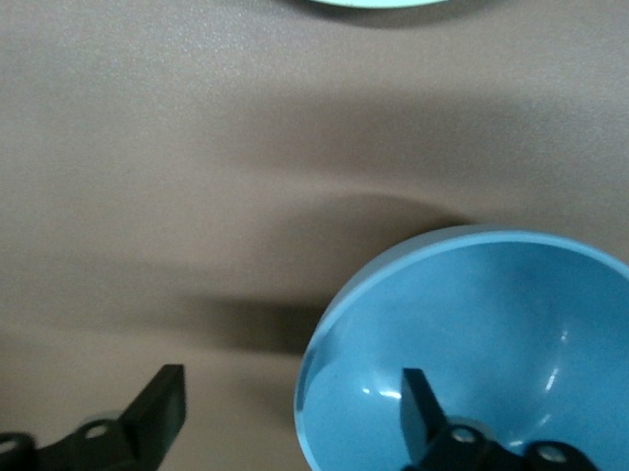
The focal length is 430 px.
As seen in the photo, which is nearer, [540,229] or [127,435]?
[127,435]

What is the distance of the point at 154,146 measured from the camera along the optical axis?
0.579ft

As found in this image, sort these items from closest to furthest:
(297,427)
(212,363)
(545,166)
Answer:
(297,427) → (545,166) → (212,363)

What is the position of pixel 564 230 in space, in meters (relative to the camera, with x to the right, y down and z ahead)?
(0.109, -0.002, 0.184)

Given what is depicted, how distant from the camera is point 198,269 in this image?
194 millimetres

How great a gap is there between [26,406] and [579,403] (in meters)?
0.26

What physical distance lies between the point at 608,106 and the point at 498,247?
2.77 inches

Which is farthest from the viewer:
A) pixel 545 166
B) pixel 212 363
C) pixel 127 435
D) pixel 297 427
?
pixel 212 363

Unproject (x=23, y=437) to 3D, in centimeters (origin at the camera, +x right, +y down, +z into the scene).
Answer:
(-7.3, 5.0, 10.7)

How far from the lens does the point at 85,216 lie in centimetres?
18.7

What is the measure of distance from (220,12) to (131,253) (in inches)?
4.26

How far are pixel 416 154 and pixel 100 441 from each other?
0.14 m

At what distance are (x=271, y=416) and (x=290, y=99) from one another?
0.16m

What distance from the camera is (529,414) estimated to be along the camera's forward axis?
18.7 centimetres

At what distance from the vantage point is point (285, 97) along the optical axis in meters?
0.17

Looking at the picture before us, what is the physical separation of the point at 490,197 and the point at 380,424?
0.11m

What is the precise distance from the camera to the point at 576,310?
0.17m

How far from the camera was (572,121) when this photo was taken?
0.17 m

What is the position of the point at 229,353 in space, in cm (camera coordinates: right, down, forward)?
(-4.1, 5.8, 20.8)

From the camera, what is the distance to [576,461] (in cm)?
9.6

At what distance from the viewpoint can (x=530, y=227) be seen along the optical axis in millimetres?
184

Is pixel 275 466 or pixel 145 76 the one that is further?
pixel 275 466

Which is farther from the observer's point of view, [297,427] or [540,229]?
[540,229]
